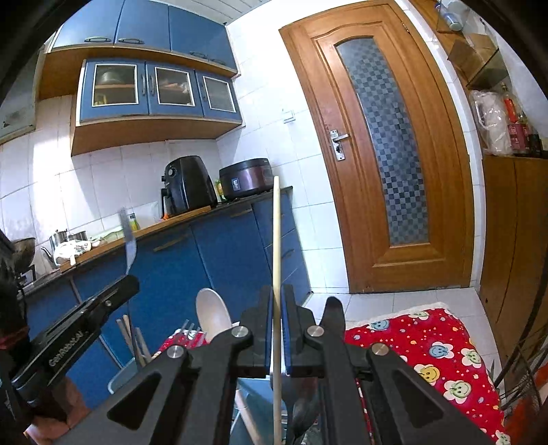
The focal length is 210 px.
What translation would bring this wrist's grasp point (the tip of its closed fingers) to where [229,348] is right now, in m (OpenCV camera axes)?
(-0.019, 0.007, -0.055)

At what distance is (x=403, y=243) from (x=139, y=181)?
156.8 centimetres

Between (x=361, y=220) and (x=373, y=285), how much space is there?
0.44 m

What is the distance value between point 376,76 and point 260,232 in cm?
111.6

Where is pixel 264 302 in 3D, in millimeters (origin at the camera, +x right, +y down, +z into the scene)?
(-5, 34, 110)

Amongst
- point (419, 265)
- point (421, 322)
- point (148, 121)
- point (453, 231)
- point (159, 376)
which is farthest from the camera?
point (419, 265)

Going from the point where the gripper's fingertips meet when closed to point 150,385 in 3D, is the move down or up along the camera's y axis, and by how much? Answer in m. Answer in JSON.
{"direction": "down", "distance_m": 0.017}

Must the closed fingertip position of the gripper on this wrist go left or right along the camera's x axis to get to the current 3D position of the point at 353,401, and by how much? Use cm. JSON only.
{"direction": "right", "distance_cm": 2.2}

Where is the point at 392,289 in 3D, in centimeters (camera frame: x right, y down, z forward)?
(76.0, 33.4, 117.9)

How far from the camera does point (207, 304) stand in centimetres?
14.9

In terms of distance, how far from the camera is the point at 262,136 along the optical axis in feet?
4.29

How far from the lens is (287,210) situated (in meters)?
1.32

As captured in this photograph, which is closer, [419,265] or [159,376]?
[159,376]

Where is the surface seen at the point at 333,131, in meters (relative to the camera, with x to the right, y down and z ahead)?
(0.335, -0.605, 1.053)

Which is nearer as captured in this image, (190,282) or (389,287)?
(190,282)

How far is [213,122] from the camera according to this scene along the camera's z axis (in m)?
1.12

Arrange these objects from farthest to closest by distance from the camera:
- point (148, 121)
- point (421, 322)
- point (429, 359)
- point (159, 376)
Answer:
point (148, 121)
point (421, 322)
point (429, 359)
point (159, 376)

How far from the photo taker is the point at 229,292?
0.86 m

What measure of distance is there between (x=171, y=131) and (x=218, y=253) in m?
0.82

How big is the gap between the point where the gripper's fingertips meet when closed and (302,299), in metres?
1.34

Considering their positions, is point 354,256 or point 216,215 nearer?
point 216,215

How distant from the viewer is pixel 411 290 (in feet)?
3.64

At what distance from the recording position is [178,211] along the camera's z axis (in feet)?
3.04

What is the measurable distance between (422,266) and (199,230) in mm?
1224

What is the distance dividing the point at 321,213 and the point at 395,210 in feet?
1.52

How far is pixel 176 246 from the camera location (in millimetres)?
664

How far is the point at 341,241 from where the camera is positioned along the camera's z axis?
126.0 cm
